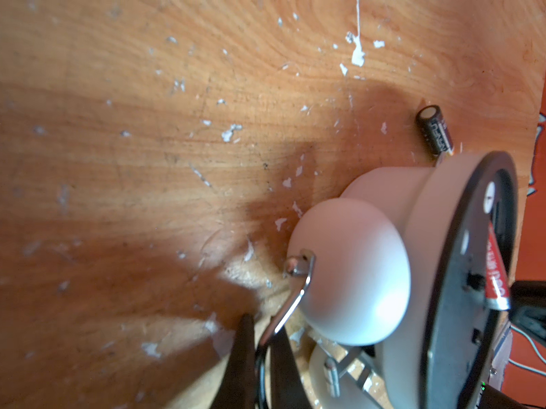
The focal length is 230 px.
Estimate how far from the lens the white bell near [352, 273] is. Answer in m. From the viewpoint of this photo, the white bell near [352, 273] is 0.075 meters away.
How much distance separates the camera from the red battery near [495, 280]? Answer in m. In this image, the depth of the red battery near [495, 280] is roughly 0.117 meters.
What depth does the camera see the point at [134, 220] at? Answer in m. The camera sees the point at [134, 220] at a depth of 0.068 meters.
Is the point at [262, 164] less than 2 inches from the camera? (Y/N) N.
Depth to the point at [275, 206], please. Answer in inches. The camera is separated from the point at [275, 206] by 3.9 inches.
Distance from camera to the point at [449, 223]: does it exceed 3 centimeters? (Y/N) Y.
